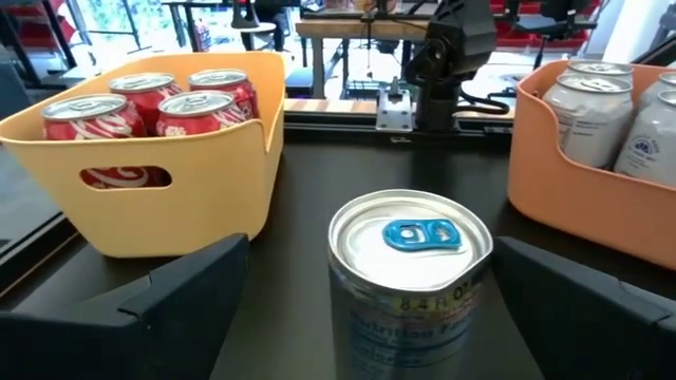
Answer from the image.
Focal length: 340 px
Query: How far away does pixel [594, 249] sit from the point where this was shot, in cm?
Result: 29.6 centimeters
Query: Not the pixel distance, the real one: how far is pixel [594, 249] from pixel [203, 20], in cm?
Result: 392.8 centimeters
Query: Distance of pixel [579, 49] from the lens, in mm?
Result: 3471 millimeters
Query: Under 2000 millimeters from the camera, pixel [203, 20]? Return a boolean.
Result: false
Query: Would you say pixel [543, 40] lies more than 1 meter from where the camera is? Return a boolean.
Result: true
